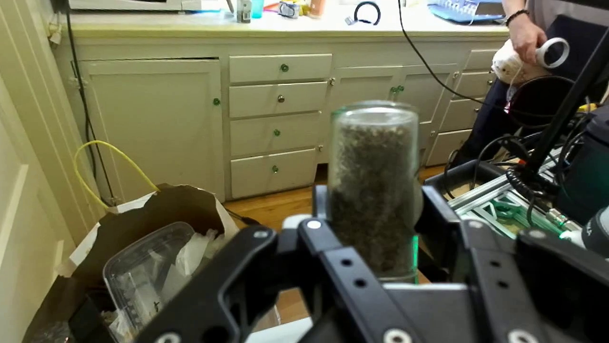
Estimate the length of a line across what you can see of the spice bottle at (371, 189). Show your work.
Real size ≈ 4.2 cm
Endpoints: (327, 188), (421, 192)
Apparent size = √((421 − 327)² + (192 − 188)²) = 94 px
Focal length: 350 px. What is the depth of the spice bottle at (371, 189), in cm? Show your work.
Depth = focal length × real size / apparent size = 350 × 4.2 / 94 = 15.6 cm
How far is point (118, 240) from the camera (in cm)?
56.3
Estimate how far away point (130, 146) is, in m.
1.464
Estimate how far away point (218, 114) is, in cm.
151.0
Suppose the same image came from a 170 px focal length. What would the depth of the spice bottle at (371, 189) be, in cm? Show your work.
Depth = focal length × real size / apparent size = 170 × 4.2 / 94 = 7.6 cm
